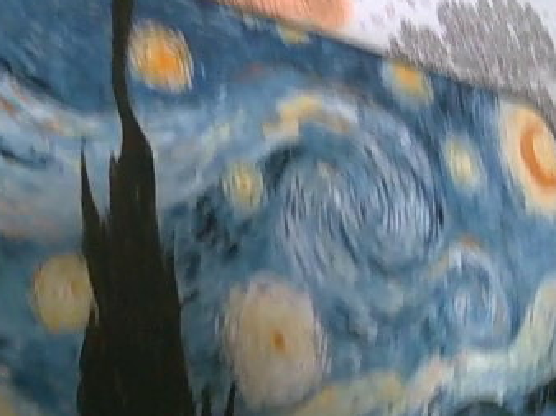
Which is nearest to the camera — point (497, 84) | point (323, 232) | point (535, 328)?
point (323, 232)

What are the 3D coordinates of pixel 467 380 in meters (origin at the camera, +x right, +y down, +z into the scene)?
(0.042, 0.038, 0.145)

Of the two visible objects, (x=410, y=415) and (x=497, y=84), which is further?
(x=497, y=84)

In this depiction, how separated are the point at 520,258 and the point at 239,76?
3.55 inches

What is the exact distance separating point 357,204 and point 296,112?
23 mm

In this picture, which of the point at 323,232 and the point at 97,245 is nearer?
the point at 97,245

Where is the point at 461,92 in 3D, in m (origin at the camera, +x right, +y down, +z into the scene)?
(0.046, -0.029, 0.173)

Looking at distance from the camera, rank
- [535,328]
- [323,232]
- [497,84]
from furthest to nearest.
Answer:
[497,84] > [535,328] > [323,232]

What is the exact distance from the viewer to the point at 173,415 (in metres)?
0.098

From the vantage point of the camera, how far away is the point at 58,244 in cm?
9.3

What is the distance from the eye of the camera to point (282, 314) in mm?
118

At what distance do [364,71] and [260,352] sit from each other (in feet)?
0.233

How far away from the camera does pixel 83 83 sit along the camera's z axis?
10.3 cm

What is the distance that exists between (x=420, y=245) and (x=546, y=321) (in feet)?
0.160

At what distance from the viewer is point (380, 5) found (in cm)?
29.8

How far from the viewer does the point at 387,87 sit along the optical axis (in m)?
0.154

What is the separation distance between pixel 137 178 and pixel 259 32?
4.5cm

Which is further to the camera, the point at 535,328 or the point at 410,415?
the point at 535,328

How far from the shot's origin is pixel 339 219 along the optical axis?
0.133 metres

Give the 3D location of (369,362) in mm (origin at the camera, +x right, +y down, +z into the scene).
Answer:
(18, 31, 128)

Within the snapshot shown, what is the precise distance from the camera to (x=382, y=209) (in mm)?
141

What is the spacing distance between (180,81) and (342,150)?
0.040m

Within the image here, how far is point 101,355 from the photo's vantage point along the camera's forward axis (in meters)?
0.093
